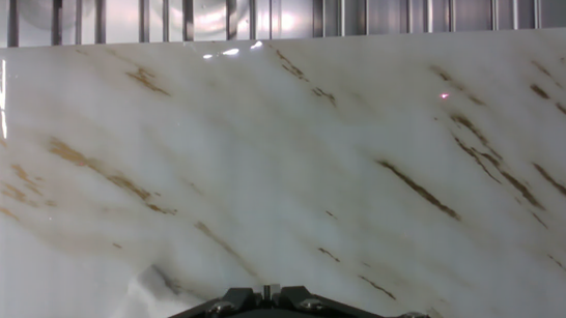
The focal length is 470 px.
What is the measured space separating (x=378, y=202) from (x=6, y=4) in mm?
387

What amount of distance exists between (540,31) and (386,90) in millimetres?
153

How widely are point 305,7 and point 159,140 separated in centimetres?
18.3

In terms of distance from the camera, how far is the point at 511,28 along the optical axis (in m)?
0.44

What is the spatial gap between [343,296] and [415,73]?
0.21 m

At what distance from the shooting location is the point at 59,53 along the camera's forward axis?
1.402 feet

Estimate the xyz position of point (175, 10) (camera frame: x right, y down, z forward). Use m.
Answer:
(-0.099, -0.137, 0.434)

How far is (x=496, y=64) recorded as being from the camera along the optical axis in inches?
17.22

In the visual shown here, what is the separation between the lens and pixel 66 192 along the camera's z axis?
1.386ft

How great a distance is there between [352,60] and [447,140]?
113 millimetres

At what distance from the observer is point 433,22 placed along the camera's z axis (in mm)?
440

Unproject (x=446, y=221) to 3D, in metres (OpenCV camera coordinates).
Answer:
(0.149, 0.057, 0.430)

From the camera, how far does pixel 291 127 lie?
0.43 meters

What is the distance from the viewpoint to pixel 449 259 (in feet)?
1.41

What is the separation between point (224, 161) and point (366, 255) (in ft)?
0.51

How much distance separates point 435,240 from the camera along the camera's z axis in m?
0.43

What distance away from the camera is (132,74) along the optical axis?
42.8 cm

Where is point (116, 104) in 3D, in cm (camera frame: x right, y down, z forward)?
(-15.2, -5.0, 42.7)
